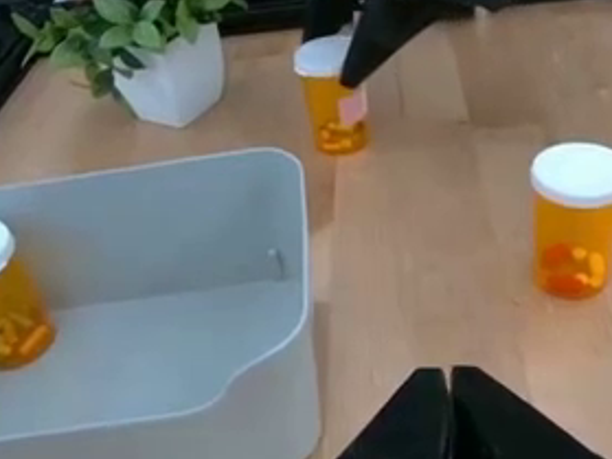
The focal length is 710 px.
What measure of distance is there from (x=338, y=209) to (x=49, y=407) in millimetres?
194

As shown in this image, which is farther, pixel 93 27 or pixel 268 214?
pixel 93 27

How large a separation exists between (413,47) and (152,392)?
379 mm

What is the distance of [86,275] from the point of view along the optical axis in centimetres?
38.5

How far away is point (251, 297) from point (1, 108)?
34.5cm

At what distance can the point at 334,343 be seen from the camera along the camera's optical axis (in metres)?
0.347

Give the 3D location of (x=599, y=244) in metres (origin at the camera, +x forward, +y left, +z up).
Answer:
(0.330, -0.141, -0.007)

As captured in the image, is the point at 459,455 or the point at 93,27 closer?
the point at 459,455

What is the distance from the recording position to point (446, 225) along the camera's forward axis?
406 mm

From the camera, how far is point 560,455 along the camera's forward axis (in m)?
0.071

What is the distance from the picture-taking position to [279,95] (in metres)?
0.561

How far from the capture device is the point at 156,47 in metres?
0.465

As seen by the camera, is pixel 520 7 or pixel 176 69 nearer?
pixel 176 69

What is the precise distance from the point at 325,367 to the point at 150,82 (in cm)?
25.9

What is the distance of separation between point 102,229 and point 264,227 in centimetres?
8.2

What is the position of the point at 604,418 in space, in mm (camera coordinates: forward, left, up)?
(289, -127, -80)

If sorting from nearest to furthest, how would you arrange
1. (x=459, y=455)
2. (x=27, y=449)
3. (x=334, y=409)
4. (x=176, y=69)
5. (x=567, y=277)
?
(x=459, y=455)
(x=27, y=449)
(x=334, y=409)
(x=567, y=277)
(x=176, y=69)

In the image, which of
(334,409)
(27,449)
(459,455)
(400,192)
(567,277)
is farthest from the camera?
(400,192)

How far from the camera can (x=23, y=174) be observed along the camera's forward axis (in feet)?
1.710

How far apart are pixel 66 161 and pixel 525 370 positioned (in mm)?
361

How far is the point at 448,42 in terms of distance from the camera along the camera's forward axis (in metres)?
0.594

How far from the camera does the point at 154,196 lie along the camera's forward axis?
1.183 ft

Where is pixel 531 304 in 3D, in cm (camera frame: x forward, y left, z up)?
(34.7, -11.3, -3.7)
